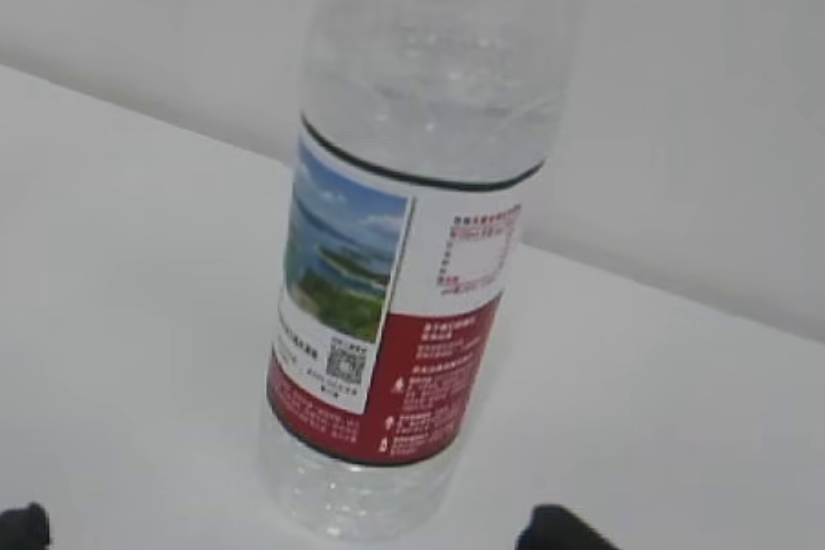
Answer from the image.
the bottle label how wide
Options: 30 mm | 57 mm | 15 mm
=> 57 mm
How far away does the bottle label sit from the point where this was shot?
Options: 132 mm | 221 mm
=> 221 mm
